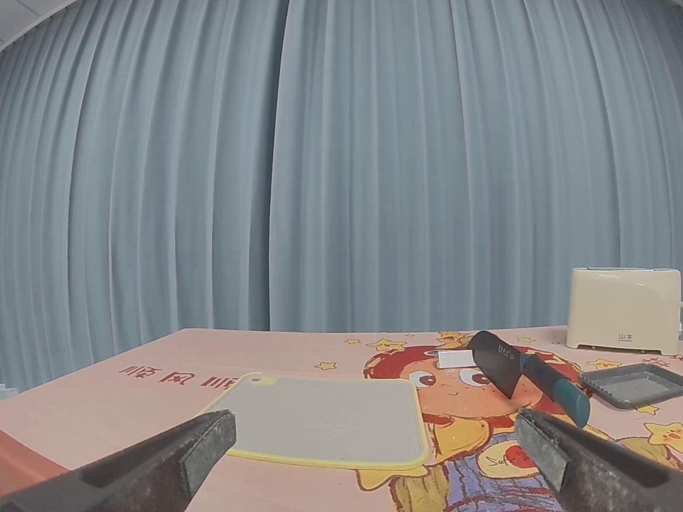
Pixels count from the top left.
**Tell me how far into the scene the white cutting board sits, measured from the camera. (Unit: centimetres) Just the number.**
31.0

